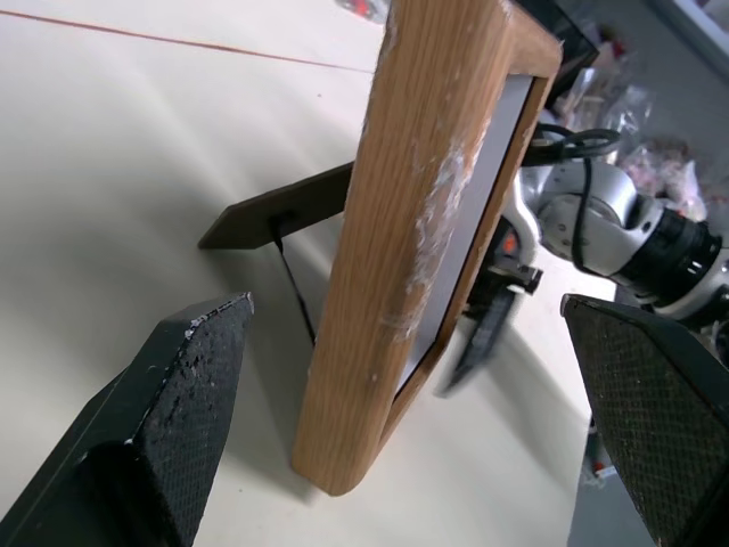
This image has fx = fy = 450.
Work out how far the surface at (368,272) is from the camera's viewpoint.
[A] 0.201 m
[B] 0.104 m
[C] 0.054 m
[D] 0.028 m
B
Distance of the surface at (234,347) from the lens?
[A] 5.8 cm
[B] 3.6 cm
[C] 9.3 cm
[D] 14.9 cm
C
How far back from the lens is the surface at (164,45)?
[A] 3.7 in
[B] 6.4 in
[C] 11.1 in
C
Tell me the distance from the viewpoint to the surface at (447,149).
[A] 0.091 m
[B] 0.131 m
A
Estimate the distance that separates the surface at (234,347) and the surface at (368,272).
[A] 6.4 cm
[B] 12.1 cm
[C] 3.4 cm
C
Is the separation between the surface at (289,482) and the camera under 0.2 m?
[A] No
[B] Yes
B
